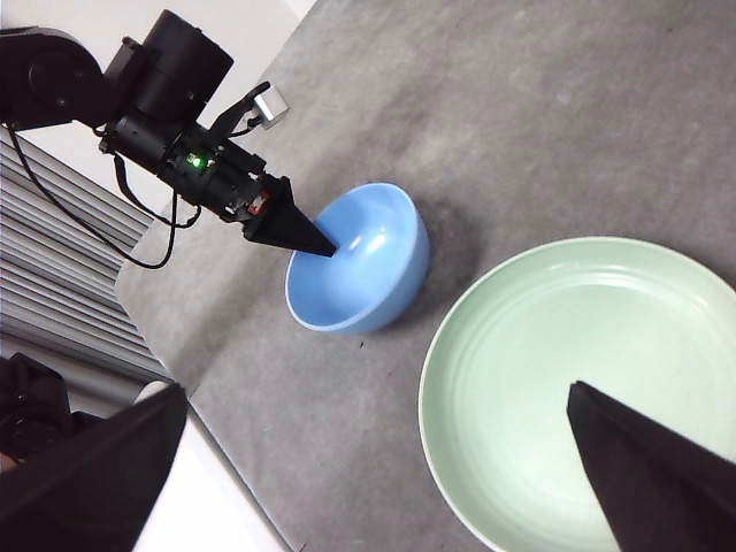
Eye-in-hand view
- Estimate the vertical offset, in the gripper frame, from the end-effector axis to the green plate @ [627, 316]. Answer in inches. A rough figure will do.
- You'd move 3 inches down.
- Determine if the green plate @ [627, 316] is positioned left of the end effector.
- No.
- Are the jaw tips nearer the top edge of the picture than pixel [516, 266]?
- No.
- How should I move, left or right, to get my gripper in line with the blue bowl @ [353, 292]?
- Left, as far as I can tell.
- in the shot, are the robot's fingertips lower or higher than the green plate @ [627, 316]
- The robot's fingertips are lower in the shot.
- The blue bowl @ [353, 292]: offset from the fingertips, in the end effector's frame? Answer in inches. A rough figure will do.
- Go 1 inch left, 4 inches down and 12 inches forward.
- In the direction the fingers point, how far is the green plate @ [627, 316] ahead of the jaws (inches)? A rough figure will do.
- Close to 7 inches.
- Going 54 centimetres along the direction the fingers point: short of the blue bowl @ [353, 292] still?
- No.
